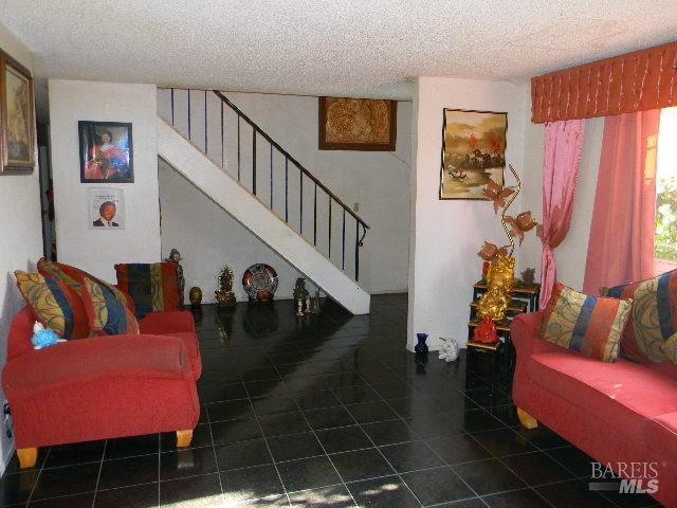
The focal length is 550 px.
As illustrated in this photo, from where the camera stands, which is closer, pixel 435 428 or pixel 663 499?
pixel 663 499

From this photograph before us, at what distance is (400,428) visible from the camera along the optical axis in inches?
137

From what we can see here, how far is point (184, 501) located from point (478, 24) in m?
2.96

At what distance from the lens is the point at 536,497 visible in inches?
107

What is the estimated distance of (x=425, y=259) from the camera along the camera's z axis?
16.1 ft

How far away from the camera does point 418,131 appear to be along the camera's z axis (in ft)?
15.5

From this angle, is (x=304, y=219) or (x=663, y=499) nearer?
(x=663, y=499)

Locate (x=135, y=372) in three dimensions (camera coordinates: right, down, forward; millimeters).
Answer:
(-1098, 639, 2967)

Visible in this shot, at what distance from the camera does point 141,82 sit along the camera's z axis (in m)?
5.02

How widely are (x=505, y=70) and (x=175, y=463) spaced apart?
368 centimetres

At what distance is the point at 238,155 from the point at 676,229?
4703 millimetres

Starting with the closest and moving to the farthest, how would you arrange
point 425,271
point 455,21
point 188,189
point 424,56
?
point 455,21 → point 424,56 → point 425,271 → point 188,189

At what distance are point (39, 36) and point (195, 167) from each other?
216cm

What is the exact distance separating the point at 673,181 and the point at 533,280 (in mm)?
1456

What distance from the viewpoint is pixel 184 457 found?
3.07m

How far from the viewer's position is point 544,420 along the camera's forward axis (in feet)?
10.8

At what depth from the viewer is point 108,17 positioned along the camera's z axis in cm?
306

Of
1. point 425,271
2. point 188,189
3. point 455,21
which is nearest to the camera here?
point 455,21

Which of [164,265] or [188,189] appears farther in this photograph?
[188,189]

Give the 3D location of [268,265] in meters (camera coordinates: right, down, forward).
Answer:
(-0.90, 0.14, 7.00)

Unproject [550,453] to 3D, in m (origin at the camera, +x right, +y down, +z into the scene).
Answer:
(1.22, 1.15, 3.16)

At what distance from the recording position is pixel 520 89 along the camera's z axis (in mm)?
4906

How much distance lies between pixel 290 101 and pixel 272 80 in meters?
1.98
